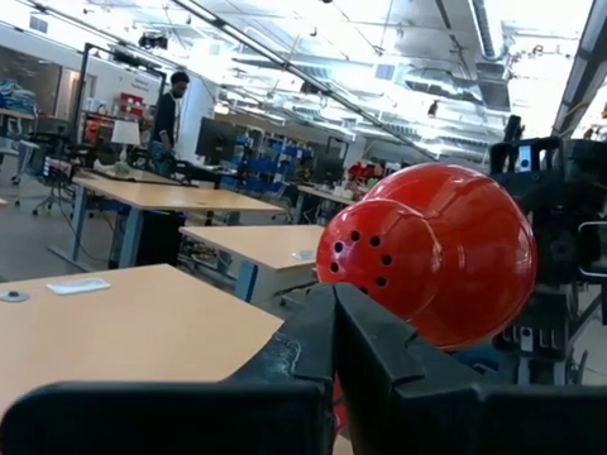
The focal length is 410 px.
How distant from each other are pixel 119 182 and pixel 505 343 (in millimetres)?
3483

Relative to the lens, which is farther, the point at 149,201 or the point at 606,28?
the point at 149,201

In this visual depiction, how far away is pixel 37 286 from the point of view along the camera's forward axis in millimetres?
1283

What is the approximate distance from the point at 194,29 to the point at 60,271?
12.527 ft

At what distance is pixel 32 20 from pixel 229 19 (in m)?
2.559

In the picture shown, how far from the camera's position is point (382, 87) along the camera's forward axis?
542.4 centimetres

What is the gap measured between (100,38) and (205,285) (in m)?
5.190

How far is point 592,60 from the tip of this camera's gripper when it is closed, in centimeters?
298.0

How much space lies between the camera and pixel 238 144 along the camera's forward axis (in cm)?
504.1

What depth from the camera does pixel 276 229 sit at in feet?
10.913

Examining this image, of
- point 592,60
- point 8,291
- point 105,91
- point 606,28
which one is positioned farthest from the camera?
point 105,91

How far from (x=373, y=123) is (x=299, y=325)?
5.765 metres

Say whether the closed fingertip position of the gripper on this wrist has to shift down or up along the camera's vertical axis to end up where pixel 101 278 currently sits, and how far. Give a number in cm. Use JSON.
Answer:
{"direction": "down", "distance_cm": 16.7}

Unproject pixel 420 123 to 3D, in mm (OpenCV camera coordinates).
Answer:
(1547, -1379, 5428)

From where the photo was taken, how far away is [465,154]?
5.417 m

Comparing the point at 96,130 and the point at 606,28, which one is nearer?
the point at 606,28

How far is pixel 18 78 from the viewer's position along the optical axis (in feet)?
17.283

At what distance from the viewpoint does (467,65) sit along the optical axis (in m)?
4.865

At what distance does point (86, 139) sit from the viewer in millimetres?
3589

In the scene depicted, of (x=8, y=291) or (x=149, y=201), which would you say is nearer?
(x=8, y=291)

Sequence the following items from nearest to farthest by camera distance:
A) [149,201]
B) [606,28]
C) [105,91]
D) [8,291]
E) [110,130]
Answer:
1. [8,291]
2. [606,28]
3. [149,201]
4. [110,130]
5. [105,91]

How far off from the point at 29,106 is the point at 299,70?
3.599m

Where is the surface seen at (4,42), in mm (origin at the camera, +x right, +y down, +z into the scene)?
(-3808, -2361, 5143)

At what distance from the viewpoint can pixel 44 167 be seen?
3625 millimetres

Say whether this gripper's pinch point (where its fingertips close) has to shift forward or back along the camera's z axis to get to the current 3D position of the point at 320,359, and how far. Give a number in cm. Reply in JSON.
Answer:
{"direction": "back", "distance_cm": 4.4}

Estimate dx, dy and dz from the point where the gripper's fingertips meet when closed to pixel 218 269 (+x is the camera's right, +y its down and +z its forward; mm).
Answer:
(-771, 359, 3546)

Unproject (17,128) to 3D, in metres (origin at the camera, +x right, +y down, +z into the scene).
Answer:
(-3.822, -1.326, 5.390)
